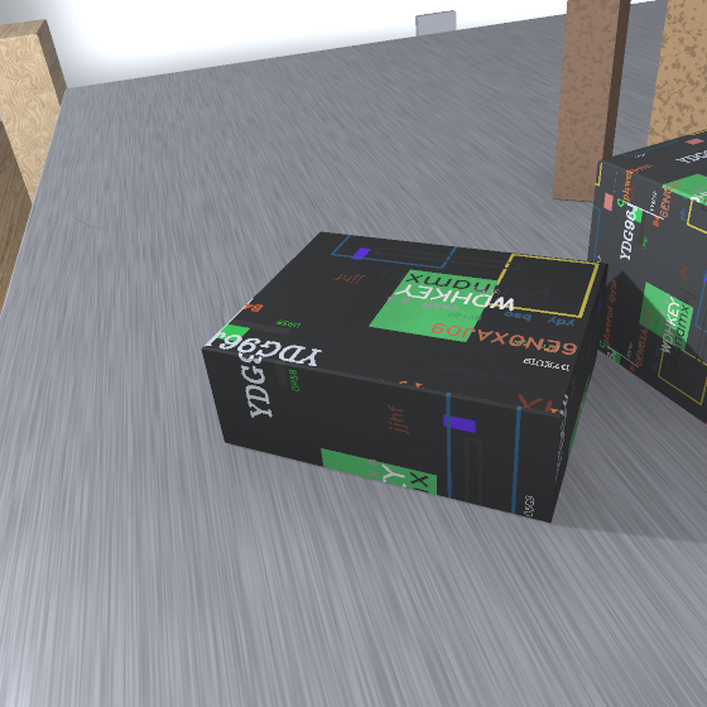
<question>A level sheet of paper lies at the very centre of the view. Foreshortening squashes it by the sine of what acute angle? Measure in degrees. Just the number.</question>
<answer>35</answer>
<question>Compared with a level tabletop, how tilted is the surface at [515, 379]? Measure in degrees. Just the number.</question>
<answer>0</answer>
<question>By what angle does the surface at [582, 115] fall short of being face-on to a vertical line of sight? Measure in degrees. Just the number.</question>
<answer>90</answer>
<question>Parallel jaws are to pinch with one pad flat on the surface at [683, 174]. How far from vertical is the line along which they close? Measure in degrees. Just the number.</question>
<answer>0</answer>
